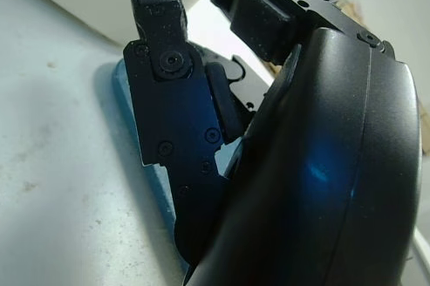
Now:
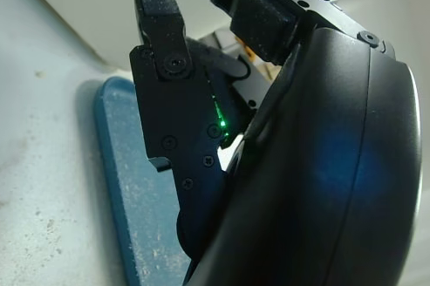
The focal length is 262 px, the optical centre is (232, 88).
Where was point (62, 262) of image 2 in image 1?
[102, 232]
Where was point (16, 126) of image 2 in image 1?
[36, 115]
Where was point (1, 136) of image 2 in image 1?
[22, 126]
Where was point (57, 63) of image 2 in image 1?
[68, 52]
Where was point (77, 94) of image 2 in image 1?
[94, 78]
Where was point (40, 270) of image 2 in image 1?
[81, 241]
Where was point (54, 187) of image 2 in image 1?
[84, 165]
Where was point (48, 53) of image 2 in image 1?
[57, 44]
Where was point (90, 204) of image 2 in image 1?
[124, 177]
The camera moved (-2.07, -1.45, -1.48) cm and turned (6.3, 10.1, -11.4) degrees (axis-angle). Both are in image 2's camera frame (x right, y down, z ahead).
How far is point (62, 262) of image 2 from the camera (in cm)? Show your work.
Same point in image 1: (102, 232)
Lens distortion: small
Without the rotation = (102, 232) rotated by (-6.3, -10.1, 11.4) degrees = (-10, 254)
Disparity in x = -10 - 62 = -72 px
Pixels from centre = -10 - 232 = -242 px
Depth = (focal length * move right - pixels from centre * move ahead) / disparity = (262 * (-2.07) - (-242) * (-1.48)) / (-72) = (-542.34 - 358.16) / (-72) = -900.5 / (-72) = 12.5 cm
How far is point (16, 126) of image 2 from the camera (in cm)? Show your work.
Same point in image 1: (36, 115)
Lens distortion: small
Without the rotation = (36, 115) rotated by (-6.3, -10.1, 11.4) degrees = (-56, 100)
Disparity in x = -56 - 16 = -72 px
Pixels from centre = -56 - 232 = -288 px
Depth = (focal length * move right - pixels from centre * move ahead) / disparity = (262 * (-2.07) - (-288) * (-1.48)) / (-72) = (-542.34 - 426.24) / (-72) = -968.58 / (-72) = 13.5 cm
